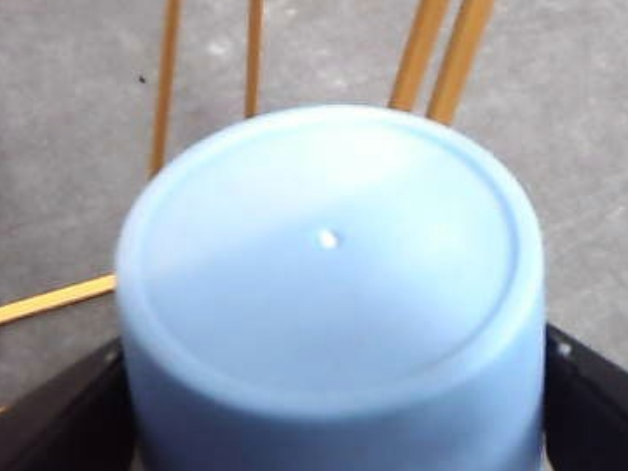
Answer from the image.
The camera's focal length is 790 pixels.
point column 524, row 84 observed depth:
375mm
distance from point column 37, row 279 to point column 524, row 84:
237mm
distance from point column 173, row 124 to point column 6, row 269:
91mm
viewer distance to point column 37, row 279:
272mm
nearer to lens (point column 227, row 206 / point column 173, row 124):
point column 227, row 206
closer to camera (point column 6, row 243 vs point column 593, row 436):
point column 593, row 436
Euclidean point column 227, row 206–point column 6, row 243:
198mm
